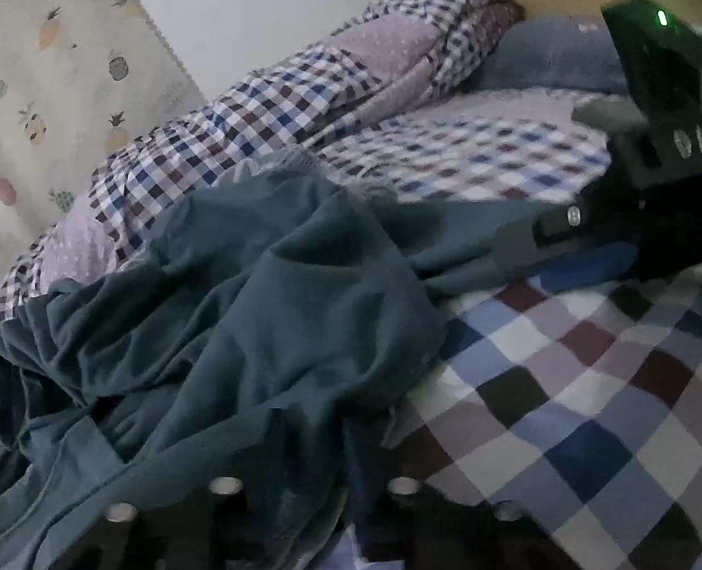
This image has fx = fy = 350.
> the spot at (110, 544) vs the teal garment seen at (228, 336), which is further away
The teal garment seen at (228, 336).
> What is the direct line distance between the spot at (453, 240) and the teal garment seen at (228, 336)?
14.8 centimetres.
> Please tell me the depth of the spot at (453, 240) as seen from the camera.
21.4 centimetres.
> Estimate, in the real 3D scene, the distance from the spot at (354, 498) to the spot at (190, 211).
23.1 centimetres.
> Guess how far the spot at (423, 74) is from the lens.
70.4 centimetres.
